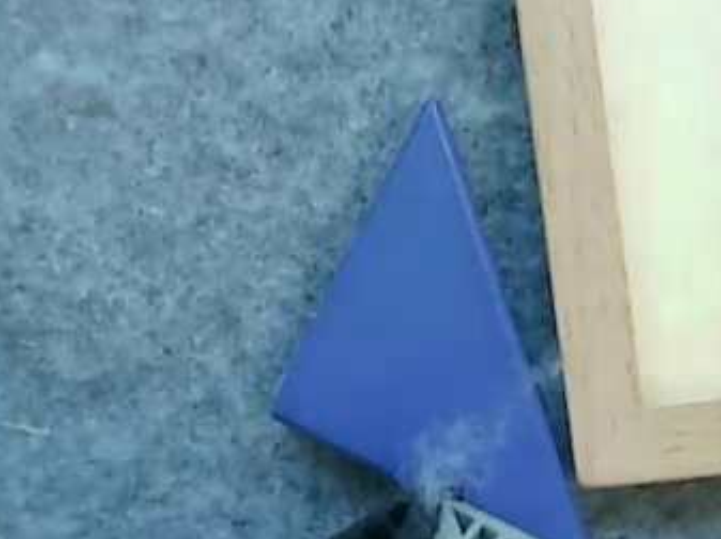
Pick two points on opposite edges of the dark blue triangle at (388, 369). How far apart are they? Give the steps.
True span ≈ 3.2 cm
Endpoints: (274, 409), (513, 327)
Span in pixels = √((513 - 274)² + (409 - 327)²) = 253 px
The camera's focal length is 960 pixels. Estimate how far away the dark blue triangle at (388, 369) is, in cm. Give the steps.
Depth = focal length · true span / span in pixels = 960 · 3.2 / 253 = 12.1 cm
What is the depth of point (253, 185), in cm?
13.3
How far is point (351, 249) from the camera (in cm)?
12.4
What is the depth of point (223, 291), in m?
0.13
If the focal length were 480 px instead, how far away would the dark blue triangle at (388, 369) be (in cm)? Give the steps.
Depth = focal length · true span / span in pixels = 480 · 3.2 / 253 = 6.1 cm
